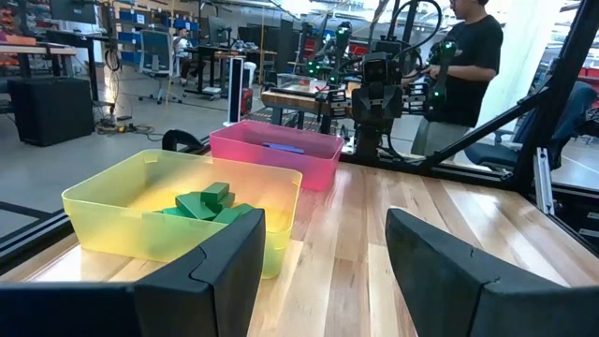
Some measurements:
Pixel (106, 258) — depth?
Answer:
The distance between the lens and pixel (106, 258) is 34cm.
What's the depth to pixel (139, 115)?
Answer:
The distance from the camera to pixel (139, 115) is 395cm.
Work out whether pixel (253, 19) or pixel (41, 76) is the more distant one.
Answer:
Between pixel (253, 19) and pixel (41, 76), the object deeper in the scene is pixel (253, 19).
Depth to pixel (510, 80), please.
Answer:
In camera coordinates, pixel (510, 80) has a depth of 324cm.
If I'm looking through this camera, how far away is pixel (134, 257)?
Answer:
Relative to the camera, pixel (134, 257) sits at a depth of 35cm.
distance from pixel (139, 115) to pixel (41, 76)?
Answer:
distance from pixel (139, 115) to pixel (41, 76) is roughly 109cm
Kindly provide the distance between pixel (510, 80) and pixel (253, 19).
Answer:
As the crow flies, pixel (510, 80) to pixel (253, 19) is 337cm.
